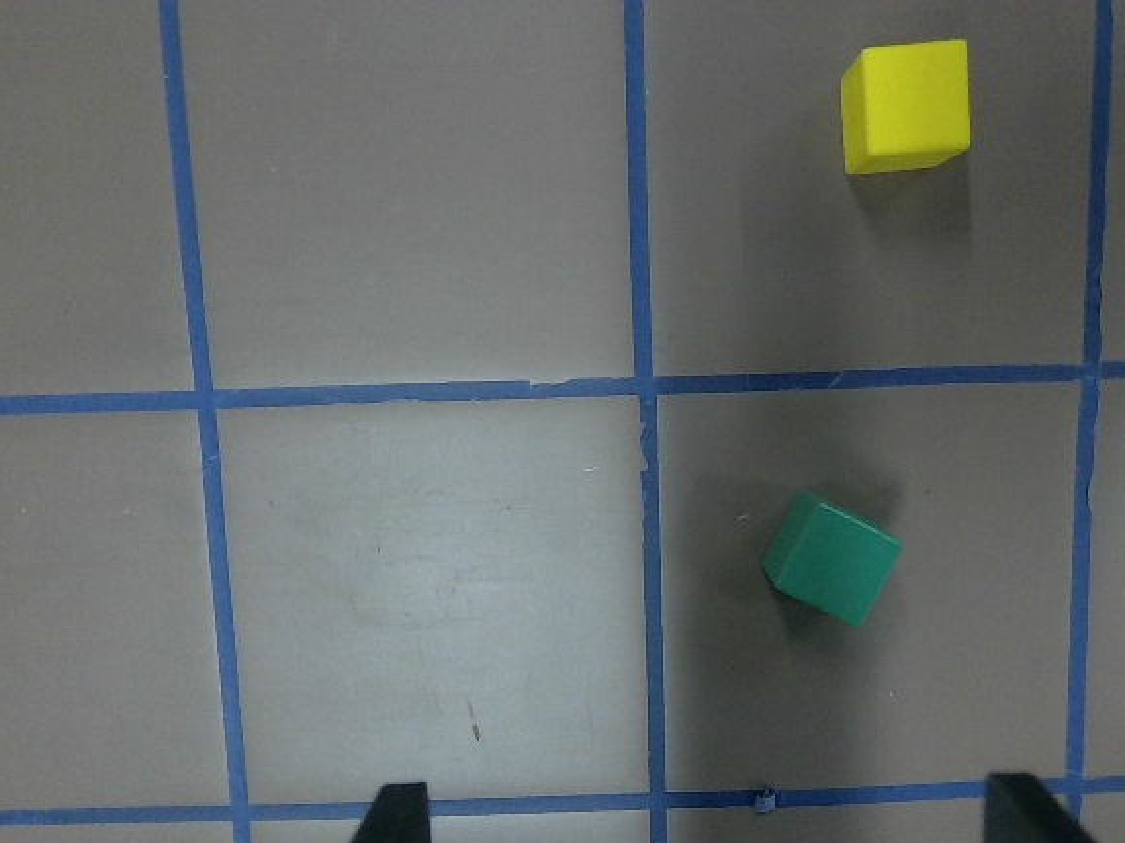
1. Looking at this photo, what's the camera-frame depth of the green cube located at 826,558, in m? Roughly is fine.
0.45
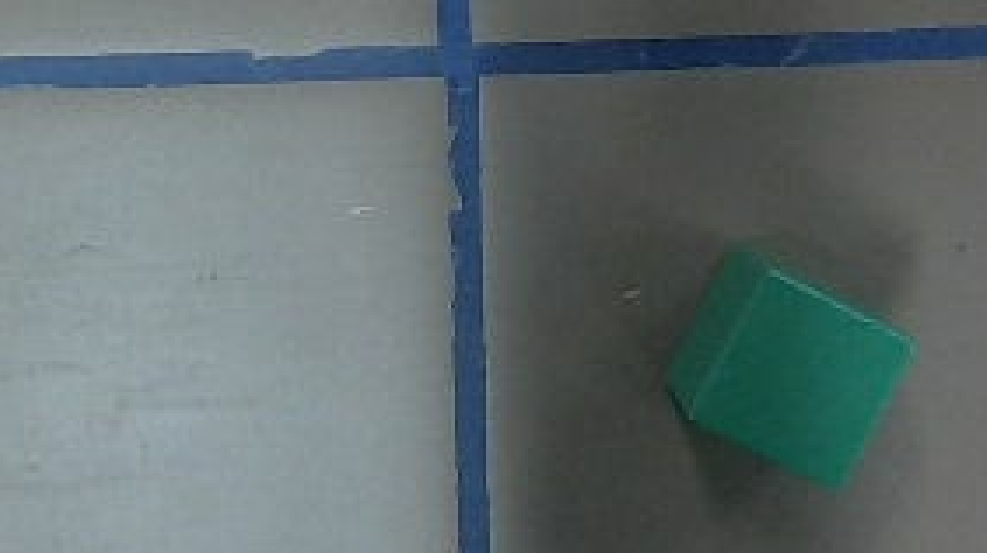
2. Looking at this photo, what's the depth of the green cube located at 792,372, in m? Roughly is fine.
0.45
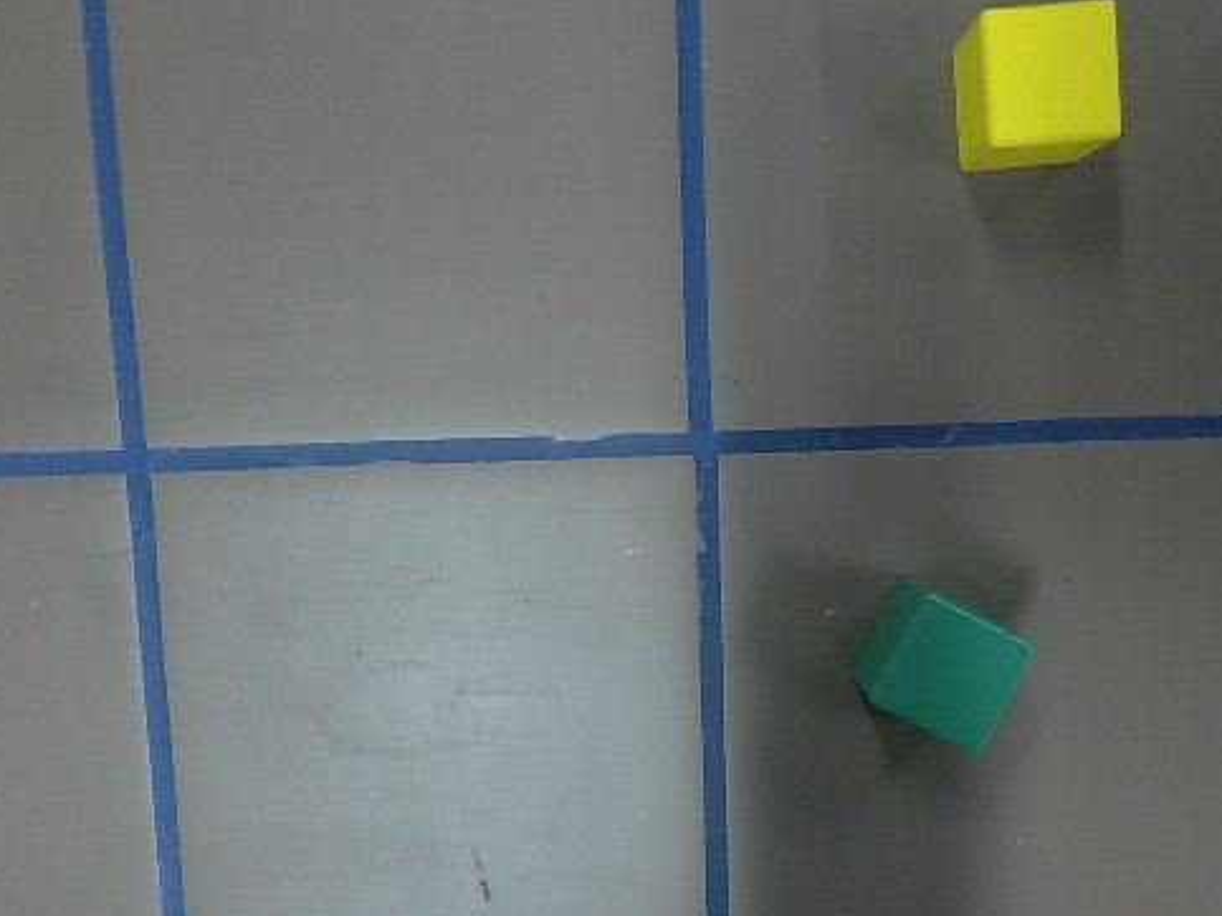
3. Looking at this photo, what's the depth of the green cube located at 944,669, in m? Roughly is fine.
0.45
